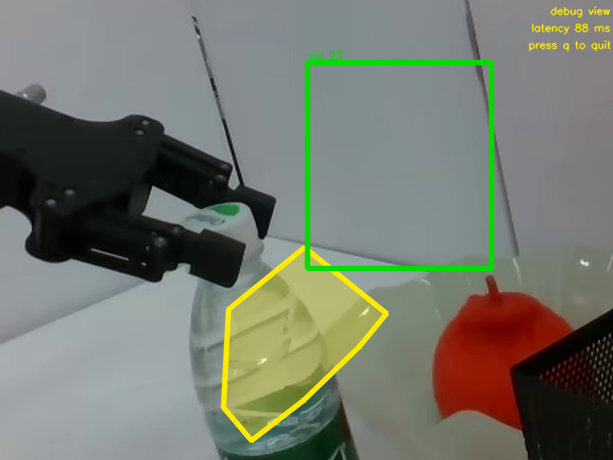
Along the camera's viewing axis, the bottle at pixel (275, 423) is 384 millimetres out.
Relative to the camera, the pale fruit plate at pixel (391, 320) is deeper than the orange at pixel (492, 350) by 97 millimetres.
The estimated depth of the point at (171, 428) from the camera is 594 millimetres.
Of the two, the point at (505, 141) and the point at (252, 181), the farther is the point at (252, 181).
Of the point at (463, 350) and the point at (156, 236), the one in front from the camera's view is the point at (156, 236).
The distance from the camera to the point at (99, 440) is 606 millimetres.
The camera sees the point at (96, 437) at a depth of 612 millimetres.
